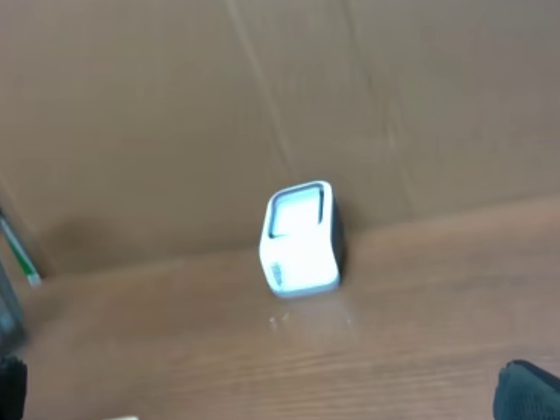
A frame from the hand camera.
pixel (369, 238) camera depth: 66.6 centimeters
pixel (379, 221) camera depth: 69.1 centimeters
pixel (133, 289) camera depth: 80.1 centimeters
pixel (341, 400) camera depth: 41.7 centimeters
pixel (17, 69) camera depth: 82.2 centimeters
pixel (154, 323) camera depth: 66.6 centimeters
